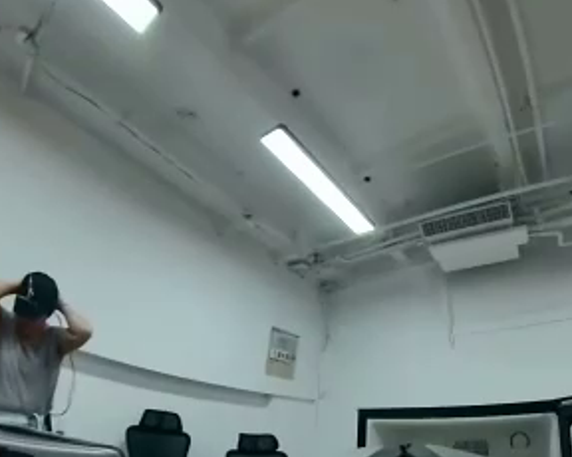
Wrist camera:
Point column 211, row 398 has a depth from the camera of 2.82 m.
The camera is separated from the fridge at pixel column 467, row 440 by 0.51 m.
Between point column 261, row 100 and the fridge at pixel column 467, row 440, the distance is 2.54 m.
